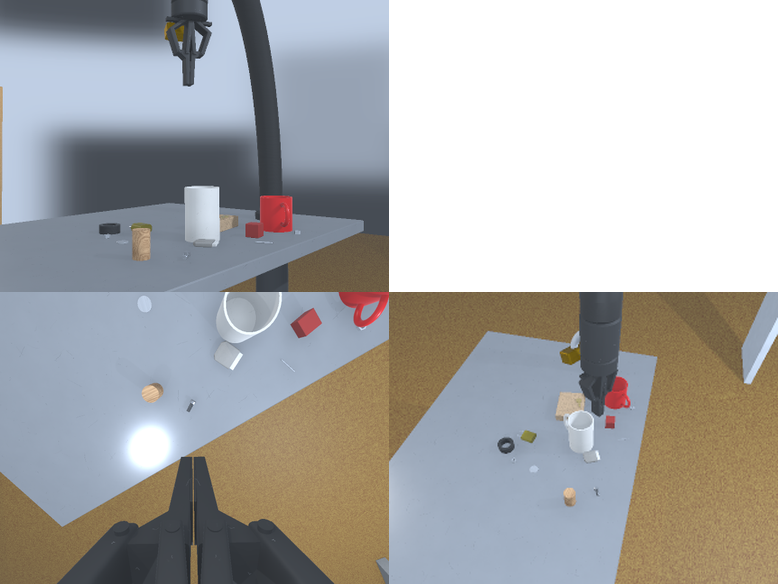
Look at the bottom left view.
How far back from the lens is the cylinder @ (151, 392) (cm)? 34.9 centimetres
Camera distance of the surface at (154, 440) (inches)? 17.2 inches
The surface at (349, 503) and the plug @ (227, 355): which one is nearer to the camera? The plug @ (227, 355)
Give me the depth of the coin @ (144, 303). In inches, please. 13.5 inches
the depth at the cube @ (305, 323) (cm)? 32.5 centimetres
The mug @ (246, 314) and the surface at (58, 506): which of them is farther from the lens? The surface at (58, 506)
